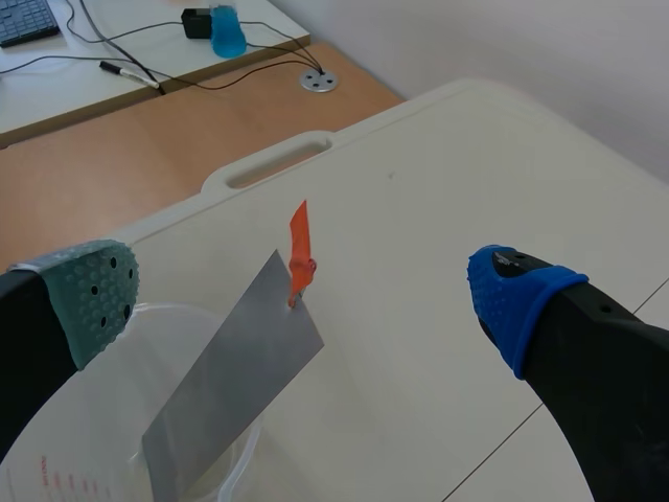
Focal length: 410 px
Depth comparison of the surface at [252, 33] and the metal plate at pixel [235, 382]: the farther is the surface at [252, 33].
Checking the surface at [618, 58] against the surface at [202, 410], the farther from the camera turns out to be the surface at [618, 58].
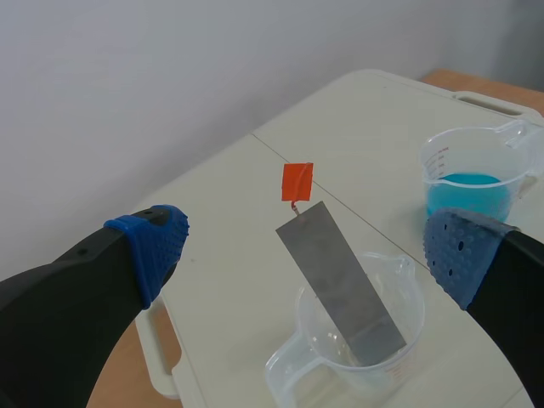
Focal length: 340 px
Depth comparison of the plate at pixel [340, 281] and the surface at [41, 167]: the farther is the surface at [41, 167].
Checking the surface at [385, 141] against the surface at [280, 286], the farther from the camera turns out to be the surface at [385, 141].
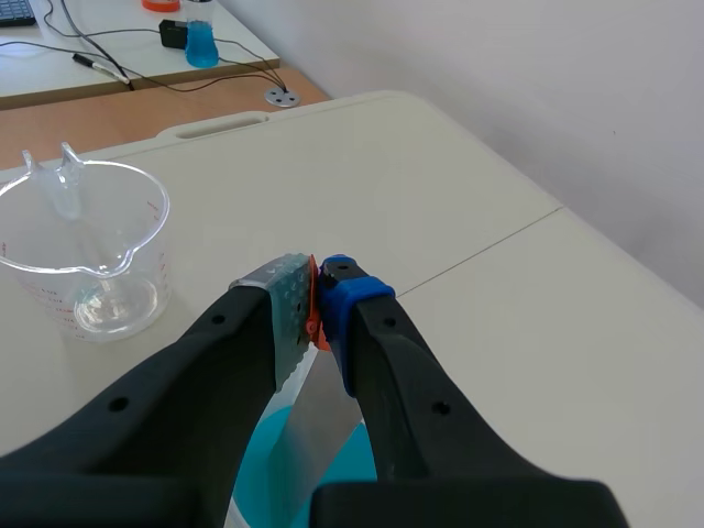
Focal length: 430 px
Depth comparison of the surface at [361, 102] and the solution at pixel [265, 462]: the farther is the surface at [361, 102].
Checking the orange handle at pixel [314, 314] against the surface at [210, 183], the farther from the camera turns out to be the surface at [210, 183].
